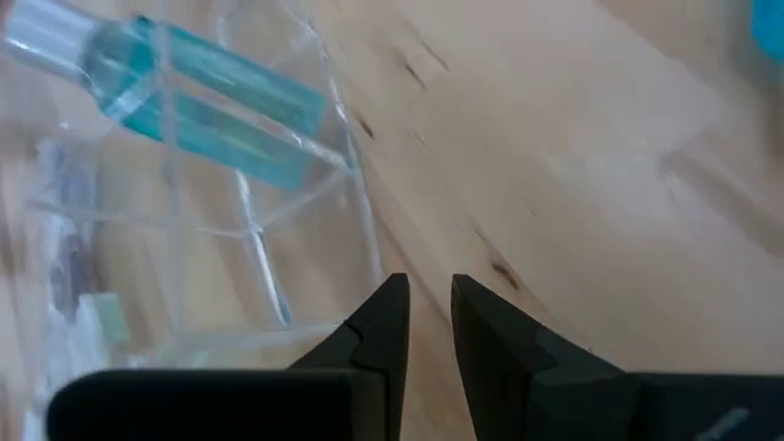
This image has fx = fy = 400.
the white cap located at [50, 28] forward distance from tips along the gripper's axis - 3.5 cm
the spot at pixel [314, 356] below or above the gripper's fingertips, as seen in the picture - Below
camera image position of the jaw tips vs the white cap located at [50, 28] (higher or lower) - Lower
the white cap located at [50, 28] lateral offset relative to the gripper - Left: 11.3 cm
